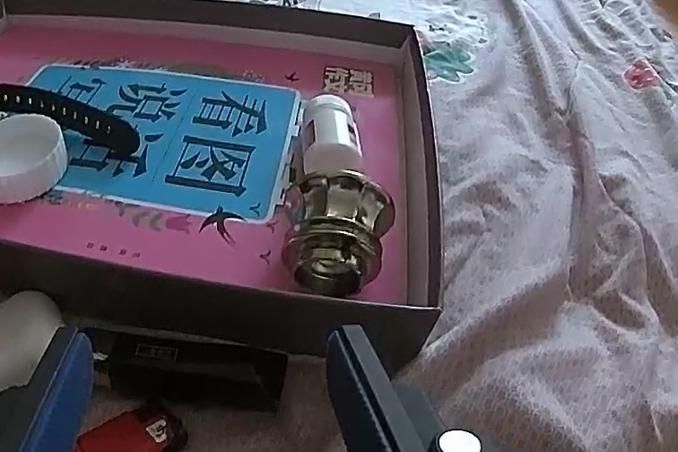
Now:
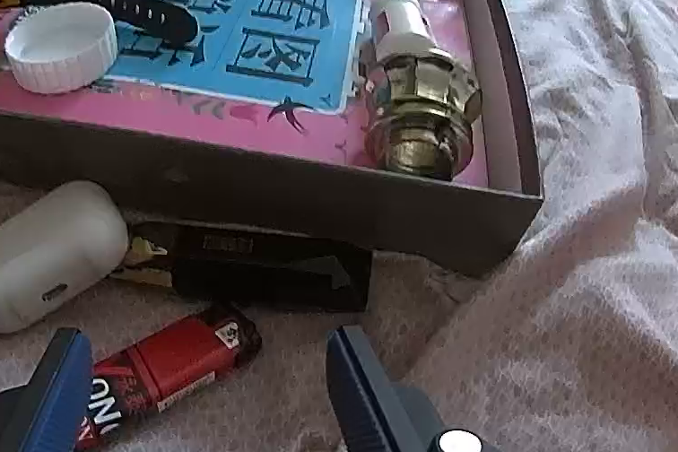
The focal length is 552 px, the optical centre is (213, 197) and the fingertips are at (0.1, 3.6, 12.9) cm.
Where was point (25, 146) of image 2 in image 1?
out of view
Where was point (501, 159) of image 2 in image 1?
[417, 260]
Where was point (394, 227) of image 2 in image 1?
[306, 335]
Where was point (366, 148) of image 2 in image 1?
[283, 262]
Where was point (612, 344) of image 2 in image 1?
[513, 435]
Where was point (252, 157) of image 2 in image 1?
[175, 280]
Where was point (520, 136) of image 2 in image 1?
[431, 243]
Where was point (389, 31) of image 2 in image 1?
[315, 142]
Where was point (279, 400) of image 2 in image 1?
out of view
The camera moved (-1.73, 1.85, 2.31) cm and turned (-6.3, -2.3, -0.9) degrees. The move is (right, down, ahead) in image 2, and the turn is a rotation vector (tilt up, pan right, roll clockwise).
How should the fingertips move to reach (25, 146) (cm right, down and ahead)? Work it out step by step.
Same point in image 1: out of view, so can't triangulate
Depth: about 18.4 cm
Right of the camera: about -6.5 cm
Down from the camera: about -1.8 cm
Offset = (right, down, depth) - fingertips = (-6.5, -1.8, 18.4) - (0.1, 3.6, 12.9) = (-6.6, -5.4, 5.5) cm
Between the fingers? no
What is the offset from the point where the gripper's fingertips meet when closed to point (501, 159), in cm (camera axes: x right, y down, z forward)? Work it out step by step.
Same point in image 1: (417, 260)
Lens distortion: too large to triangulate
Depth: about 18.0 cm
Right of the camera: about 10.4 cm
Down from the camera: about -1.4 cm
Offset = (right, down, depth) - fingertips = (10.4, -1.4, 18.0) - (0.1, 3.6, 12.9) = (10.3, -5.0, 5.1) cm
Between the fingers? no
